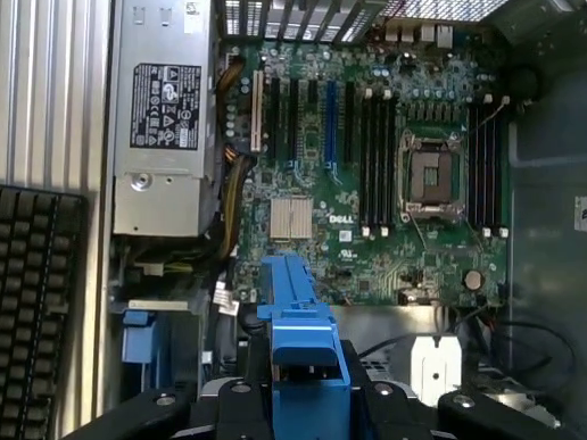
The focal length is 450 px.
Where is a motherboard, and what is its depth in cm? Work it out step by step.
Pixel: (378, 180)
Opposite edges: (367, 47), (367, 304)
Size in the image = 304 − 47 = 257 px
Physical size ≈ 28.4 cm
Depth = focal length × physical size ÷ size in the image = 450 × 28.4 ÷ 257 = 49.7 cm
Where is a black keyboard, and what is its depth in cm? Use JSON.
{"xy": [19, 240], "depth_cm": 45.3}
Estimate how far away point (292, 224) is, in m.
0.478
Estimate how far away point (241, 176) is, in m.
0.403
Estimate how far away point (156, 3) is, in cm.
33.7
